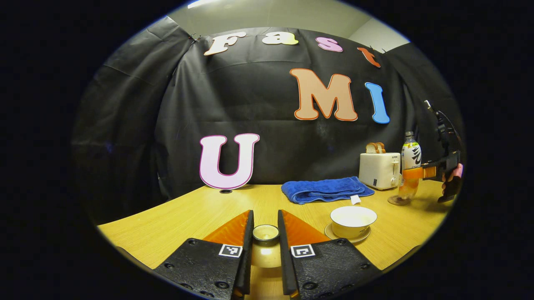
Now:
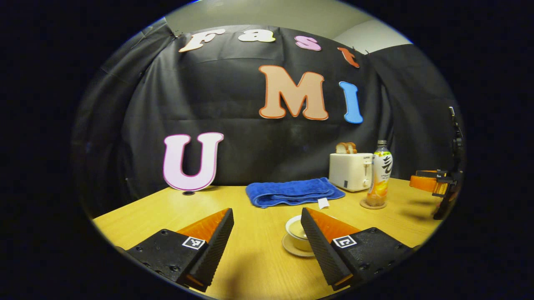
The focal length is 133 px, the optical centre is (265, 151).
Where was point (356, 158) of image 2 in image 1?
[384, 157]
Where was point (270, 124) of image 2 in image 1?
[304, 125]
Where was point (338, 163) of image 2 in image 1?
[368, 162]
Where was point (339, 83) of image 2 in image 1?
[365, 84]
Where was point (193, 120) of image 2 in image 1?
[229, 121]
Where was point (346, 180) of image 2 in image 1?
[375, 178]
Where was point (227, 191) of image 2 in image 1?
[263, 189]
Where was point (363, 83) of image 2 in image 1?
[386, 83]
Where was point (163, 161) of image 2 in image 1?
[200, 161]
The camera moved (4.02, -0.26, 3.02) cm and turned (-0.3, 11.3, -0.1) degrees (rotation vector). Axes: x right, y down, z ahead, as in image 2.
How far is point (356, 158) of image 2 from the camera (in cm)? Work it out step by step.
In image 1: (384, 157)
Lens distortion: too large to triangulate
Depth by eye ≈ 40.4 cm
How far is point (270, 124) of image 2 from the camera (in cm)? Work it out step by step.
In image 1: (304, 125)
Lens distortion: small
Without the rotation = (304, 125) rotated by (0.3, -11.3, 0.1) degrees = (277, 125)
Parallax in x = 277 - 270 = 7 px, too small to triangulate
Depth by eye ≈ 57.8 cm
